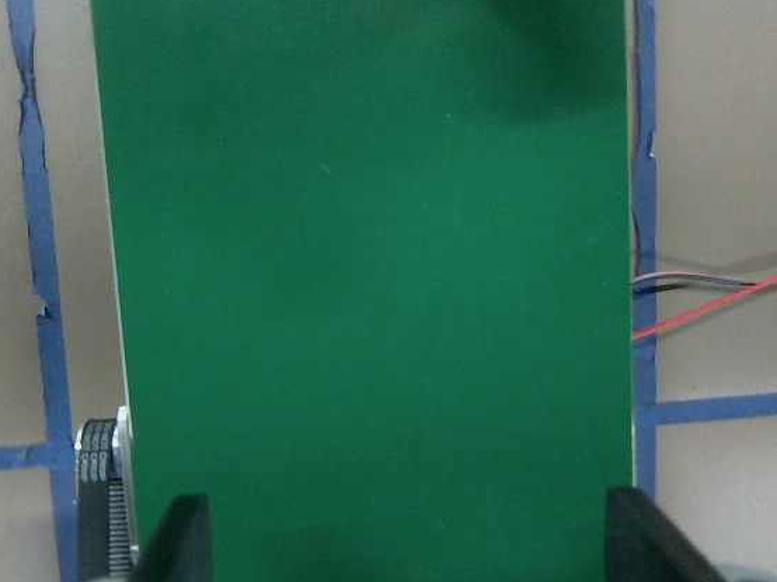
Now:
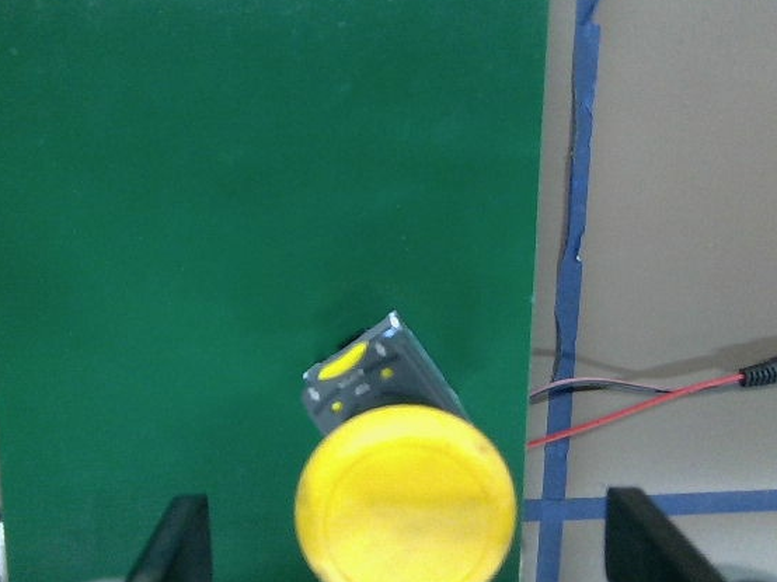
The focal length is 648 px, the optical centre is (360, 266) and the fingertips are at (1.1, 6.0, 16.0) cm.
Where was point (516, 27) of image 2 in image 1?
out of view
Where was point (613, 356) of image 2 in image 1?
[695, 253]
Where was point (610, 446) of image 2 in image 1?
[699, 344]
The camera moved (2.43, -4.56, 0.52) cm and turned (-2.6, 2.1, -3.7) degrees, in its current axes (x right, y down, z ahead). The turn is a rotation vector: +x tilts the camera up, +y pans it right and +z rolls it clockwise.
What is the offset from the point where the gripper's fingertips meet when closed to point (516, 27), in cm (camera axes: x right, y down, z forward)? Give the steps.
Same point in image 1: out of view, so can't triangulate
Depth by eye ≈ 17.1 cm
Right of the camera = (x − centre x) × depth / focal length = (516 − 360) × 17.1 / 648 = 4.1 cm
Down from the camera = (y − centre y) × depth / focal length = (27 − 266) × 17.1 / 648 = -6.3 cm
From the fingertips = (right, down, depth) − fingertips = (4.1, -6.3, 17.1) − (1.1, 6.0, 16.0) = (3.0, -12.3, 1.1) cm
Between the fingers? no
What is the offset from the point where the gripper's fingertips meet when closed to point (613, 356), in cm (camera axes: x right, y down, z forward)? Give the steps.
Same point in image 1: (695, 253)
Lens distortion: small
With the camera's turn undone = (695, 253) rotated by (2.6, -2.1, 3.7) degrees = (667, 245)
Parallax in y = 245 − 356 = -111 px
Pixels from centre = 245 − 266 = -21 px
Depth = (focal length × move down − pixels from centre × move ahead) / parallax = (648 × (-4.56) − (-21) × 0.52) / (-111) = (-2954.88 − (-10.92)) / (-111) = -2943.96 / (-111) = 26.5 cm
Right of the camera = (x − centre x) × depth / focal length = (613 − 360) × 26.5 / 648 = 10.3 cm
Down from the camera = (y − centre y) × depth / focal length = (356 − 266) × 26.5 / 648 = 3.7 cm
From the fingertips = (right, down, depth) − fingertips = (10.3, 3.7, 26.5) − (1.1, 6.0, 16.0) = (9.2, -2.3, 10.5) cm
Between the fingers? no
